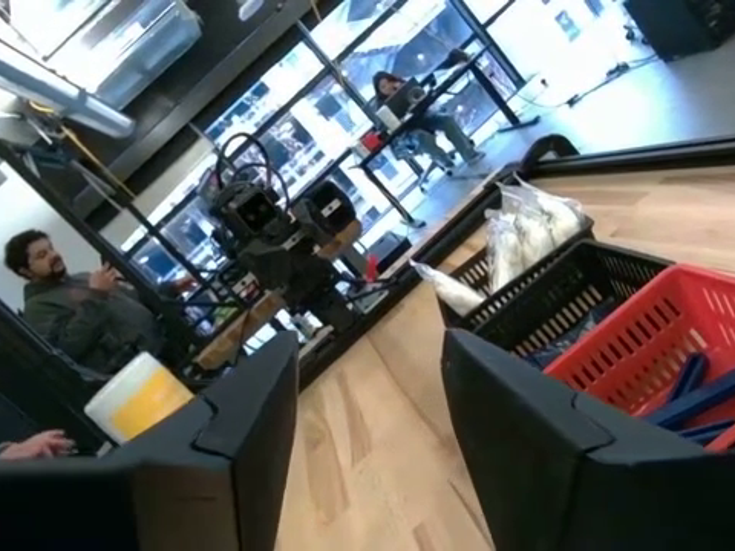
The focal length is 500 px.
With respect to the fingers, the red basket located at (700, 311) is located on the right.
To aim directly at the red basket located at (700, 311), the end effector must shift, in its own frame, down.
